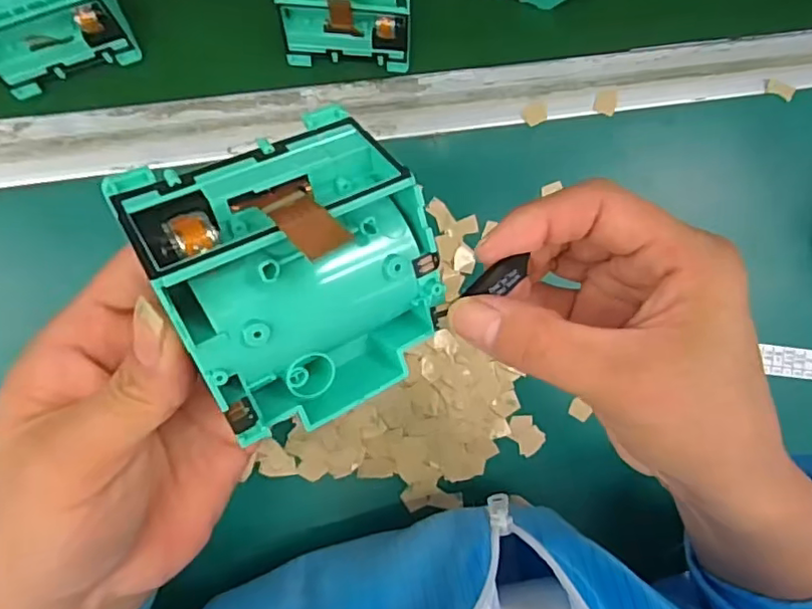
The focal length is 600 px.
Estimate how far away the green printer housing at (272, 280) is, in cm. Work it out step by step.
Opposite edges: (242, 153), (370, 397)
True size ≈ 8.5 cm
Apparent size = √((370 − 242)² + (397 − 153)²) = 276 px
Depth = focal length × true size ÷ apparent size = 600 × 8.5 ÷ 276 = 18.5 cm
